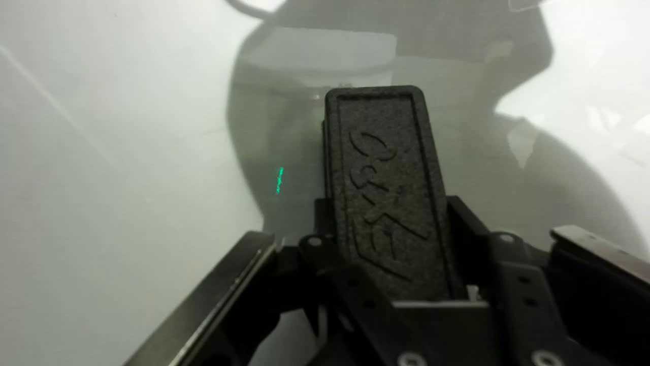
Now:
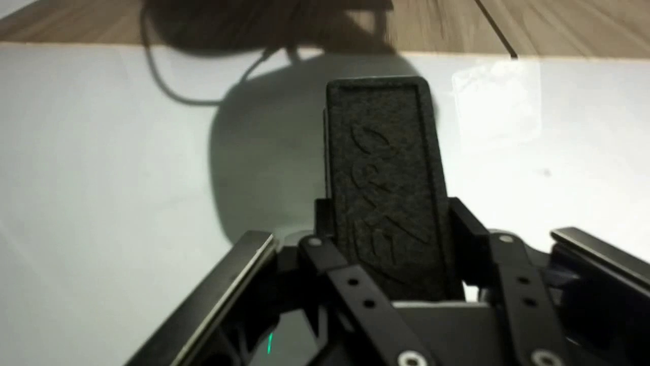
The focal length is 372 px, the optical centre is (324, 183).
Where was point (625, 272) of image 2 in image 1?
on the gripper
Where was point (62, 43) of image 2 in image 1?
out of view
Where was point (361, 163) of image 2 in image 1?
moved
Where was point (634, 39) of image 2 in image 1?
out of view
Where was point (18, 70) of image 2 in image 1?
out of view
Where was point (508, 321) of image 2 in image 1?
on the gripper
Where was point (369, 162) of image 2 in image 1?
moved
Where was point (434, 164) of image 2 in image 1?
moved
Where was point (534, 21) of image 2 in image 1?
out of view
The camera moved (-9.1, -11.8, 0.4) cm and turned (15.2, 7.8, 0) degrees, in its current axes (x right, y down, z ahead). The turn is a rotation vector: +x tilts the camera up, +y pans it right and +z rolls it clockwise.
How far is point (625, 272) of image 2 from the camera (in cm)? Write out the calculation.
Same point in image 1: it moves with the camera, so can't triangulate
Depth by eye ≈ 10.5 cm
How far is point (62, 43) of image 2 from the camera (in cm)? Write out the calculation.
Same point in image 1: out of view, so can't triangulate
Depth by eye ≈ 60.8 cm
